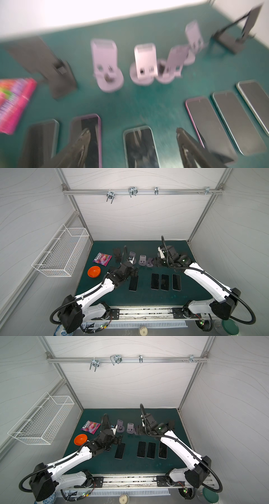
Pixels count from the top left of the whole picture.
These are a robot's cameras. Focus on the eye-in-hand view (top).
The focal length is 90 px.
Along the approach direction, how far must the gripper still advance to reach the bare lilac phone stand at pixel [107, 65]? 17.2 cm.
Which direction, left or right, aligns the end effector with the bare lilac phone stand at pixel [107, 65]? Left.
